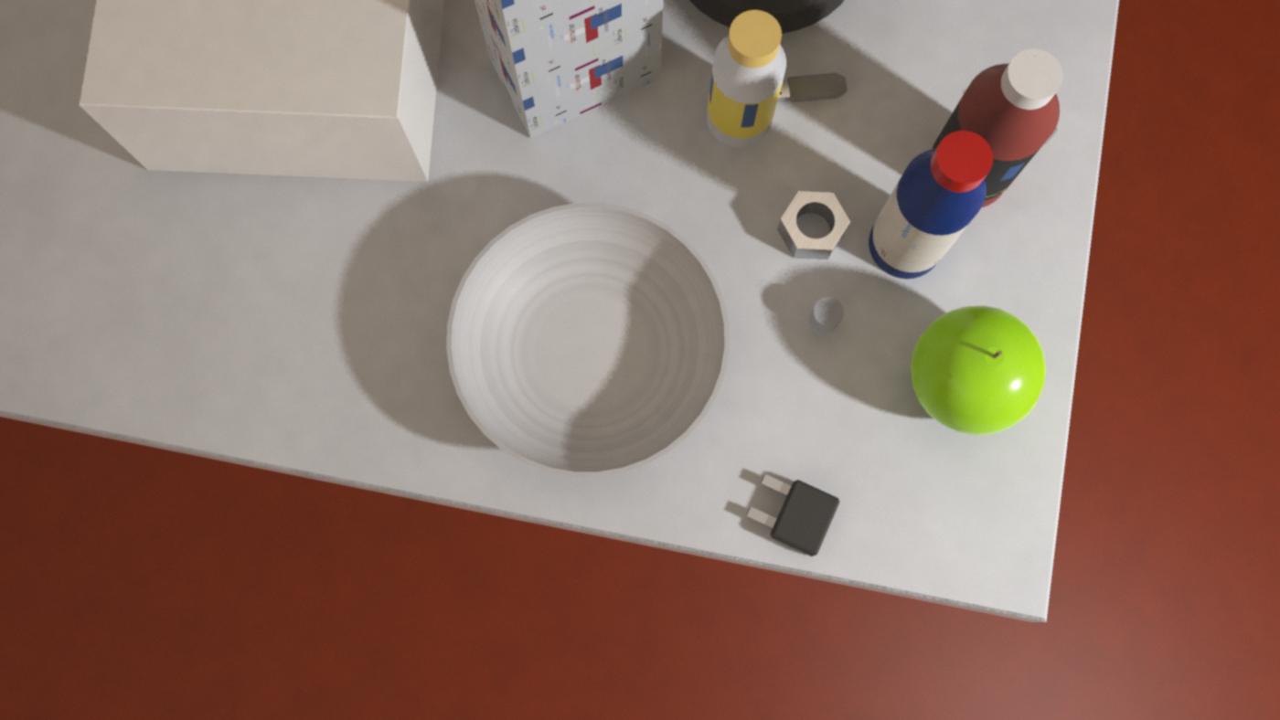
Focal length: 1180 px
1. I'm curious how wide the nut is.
roughly 38 millimetres
